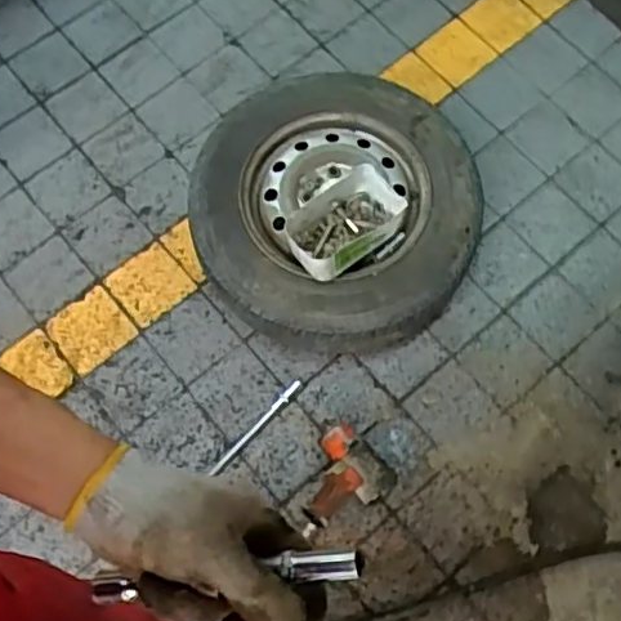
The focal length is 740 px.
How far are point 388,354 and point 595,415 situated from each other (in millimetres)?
440

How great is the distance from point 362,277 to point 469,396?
34.1 centimetres

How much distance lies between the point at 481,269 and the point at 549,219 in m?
0.212

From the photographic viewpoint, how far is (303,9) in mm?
1840

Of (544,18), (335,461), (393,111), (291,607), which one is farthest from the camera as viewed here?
(544,18)

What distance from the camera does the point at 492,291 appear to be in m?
1.581

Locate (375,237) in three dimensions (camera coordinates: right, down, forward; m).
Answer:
(0.121, -0.136, 1.372)

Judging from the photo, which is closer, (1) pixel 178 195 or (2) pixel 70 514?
(2) pixel 70 514

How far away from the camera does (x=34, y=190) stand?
1.676 m

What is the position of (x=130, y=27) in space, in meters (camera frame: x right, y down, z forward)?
(-0.448, -0.706, 1.850)

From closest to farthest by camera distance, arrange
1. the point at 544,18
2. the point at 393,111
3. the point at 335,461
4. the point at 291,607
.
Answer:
the point at 291,607
the point at 335,461
the point at 393,111
the point at 544,18

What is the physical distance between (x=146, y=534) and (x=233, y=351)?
1148 mm

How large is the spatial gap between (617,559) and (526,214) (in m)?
0.749

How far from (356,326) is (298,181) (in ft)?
1.176

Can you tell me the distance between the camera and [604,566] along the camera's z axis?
4.557 feet

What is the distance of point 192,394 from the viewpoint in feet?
5.036

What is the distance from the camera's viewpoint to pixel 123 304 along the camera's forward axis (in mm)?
1596

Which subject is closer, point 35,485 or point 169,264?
point 35,485

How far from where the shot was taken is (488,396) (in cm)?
152.2

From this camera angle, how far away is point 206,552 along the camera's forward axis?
1.361ft

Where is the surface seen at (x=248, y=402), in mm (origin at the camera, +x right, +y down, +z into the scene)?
(-130, 192, 1539)

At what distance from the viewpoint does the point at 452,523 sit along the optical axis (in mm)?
1456

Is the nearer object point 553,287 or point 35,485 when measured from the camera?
point 35,485
